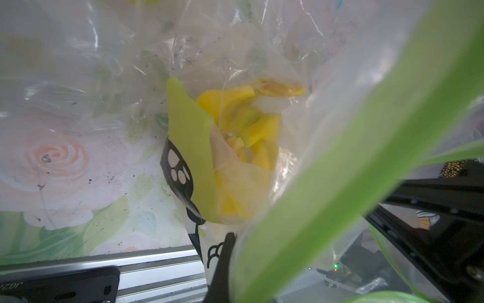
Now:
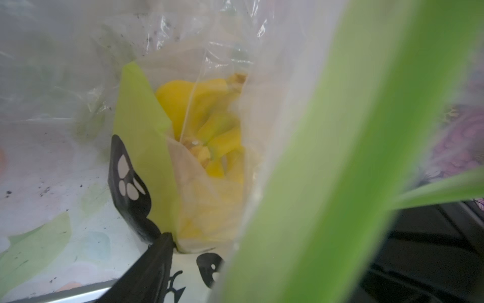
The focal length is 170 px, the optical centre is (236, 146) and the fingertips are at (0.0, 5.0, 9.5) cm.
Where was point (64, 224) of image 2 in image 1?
[124, 203]
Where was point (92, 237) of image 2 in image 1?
[143, 214]
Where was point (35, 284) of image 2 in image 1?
[109, 245]
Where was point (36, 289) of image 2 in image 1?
[110, 249]
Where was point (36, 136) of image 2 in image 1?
[103, 140]
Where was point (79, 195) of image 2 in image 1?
[132, 182]
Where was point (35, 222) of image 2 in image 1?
[107, 201]
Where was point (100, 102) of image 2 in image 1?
[140, 111]
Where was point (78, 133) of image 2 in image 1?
[129, 136]
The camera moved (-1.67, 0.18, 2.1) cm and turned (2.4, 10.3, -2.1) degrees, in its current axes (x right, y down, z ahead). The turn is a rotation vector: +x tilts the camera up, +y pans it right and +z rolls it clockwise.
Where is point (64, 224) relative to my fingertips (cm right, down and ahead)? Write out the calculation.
Match in image 1: (124, 203)
Lens distortion: small
With the camera's turn undone = (124, 203) rotated by (-2.4, -10.3, 2.1) degrees = (69, 215)
Shift in y = 215 - 224 = -9 px, too small to triangulate
Depth: about 13.8 cm
Right of the camera: about -14.0 cm
Down from the camera: about 5.9 cm
Offset = (right, down, depth) - fingertips = (-14.0, 5.9, 13.8) - (0.0, 5.0, 9.5) = (-14.0, 0.9, 4.3) cm
Is that point where the fingertips would close? no
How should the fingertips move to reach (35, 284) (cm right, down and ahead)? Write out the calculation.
Match in image 1: (109, 245)
Lens distortion: small
With the camera's turn undone = (109, 245) rotated by (-2.4, -10.3, 2.1) degrees = (43, 268)
Shift in y = 268 - 284 = -16 px
Pixels from centre = 268 - 146 = 122 px
Depth = (focal length * move down - pixels from centre * move ahead) / shift = (170 * 0.18 - 122 * 2.1) / (-16) = (30.6 - 256.2) / (-16) = -225.6 / (-16) = 14.1 cm
Right of the camera: about -16.7 cm
Down from the camera: about 10.7 cm
Offset = (right, down, depth) - fingertips = (-16.7, 10.7, 14.1) - (0.0, 5.0, 9.5) = (-16.7, 5.7, 4.6) cm
Is that point where the fingertips would close? no
